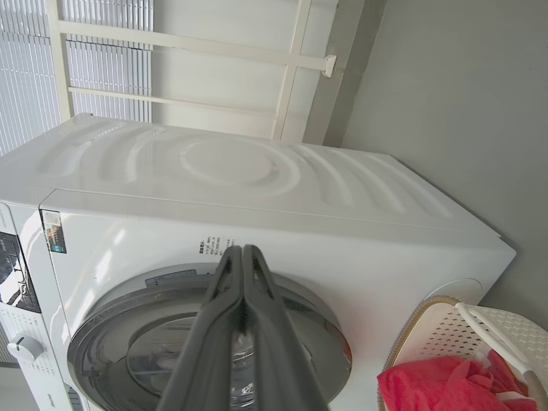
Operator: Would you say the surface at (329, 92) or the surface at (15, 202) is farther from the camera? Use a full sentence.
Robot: Looking at the surface at (329, 92) and the surface at (15, 202), the one further back is the surface at (329, 92).
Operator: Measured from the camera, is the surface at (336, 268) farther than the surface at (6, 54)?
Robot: no
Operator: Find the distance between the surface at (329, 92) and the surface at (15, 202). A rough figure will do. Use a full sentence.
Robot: A string stretched from the surface at (329, 92) to the surface at (15, 202) would measure 1009 millimeters.
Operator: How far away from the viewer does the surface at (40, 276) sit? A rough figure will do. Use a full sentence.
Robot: Seen from the camera, the surface at (40, 276) lies at a depth of 389 millimeters.
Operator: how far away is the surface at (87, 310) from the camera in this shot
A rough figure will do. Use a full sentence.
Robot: The estimated depth of the surface at (87, 310) from the camera is 423 millimeters.
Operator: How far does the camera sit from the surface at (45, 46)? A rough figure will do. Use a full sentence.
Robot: The camera sees the surface at (45, 46) at a depth of 952 millimeters.
